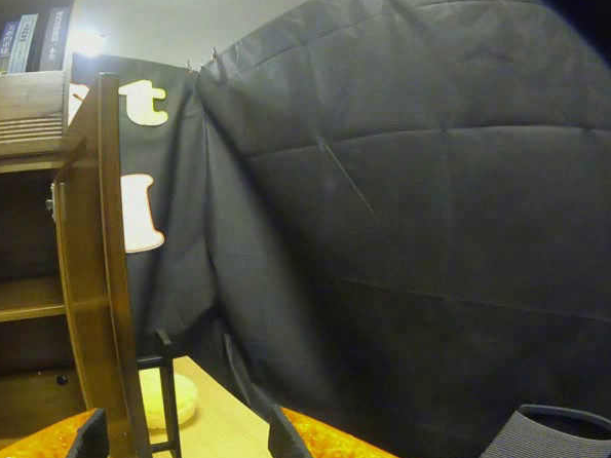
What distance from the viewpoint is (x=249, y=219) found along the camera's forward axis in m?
1.095

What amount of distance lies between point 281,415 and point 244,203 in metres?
1.015

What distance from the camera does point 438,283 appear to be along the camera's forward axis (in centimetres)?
70.1

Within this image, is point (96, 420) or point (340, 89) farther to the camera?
point (340, 89)

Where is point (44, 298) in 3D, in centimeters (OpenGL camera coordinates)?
(-36.9, -10.6, -35.7)

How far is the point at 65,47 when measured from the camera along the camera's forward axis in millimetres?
329

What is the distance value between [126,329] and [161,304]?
1.027 meters

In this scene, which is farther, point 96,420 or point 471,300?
point 471,300

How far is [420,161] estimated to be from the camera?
709 millimetres

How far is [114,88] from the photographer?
0.138 meters

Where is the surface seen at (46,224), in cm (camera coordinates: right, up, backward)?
(-55.4, 3.2, -56.5)

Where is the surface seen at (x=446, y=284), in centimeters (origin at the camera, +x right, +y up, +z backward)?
(32.3, -12.2, -69.0)

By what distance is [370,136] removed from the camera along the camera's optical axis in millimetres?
786

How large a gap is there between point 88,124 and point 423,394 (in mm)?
887

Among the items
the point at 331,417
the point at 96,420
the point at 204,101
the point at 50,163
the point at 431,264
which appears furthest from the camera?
the point at 204,101

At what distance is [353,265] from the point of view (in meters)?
0.849

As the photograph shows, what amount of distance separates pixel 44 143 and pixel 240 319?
36.44 inches

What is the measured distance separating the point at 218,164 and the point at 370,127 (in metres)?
0.616

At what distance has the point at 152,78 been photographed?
45.72 inches

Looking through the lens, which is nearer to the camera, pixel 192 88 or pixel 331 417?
pixel 331 417

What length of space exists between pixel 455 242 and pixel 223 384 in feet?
3.206

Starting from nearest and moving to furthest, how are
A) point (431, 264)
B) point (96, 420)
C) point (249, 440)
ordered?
point (96, 420) < point (249, 440) < point (431, 264)

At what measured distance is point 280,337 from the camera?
102.8cm
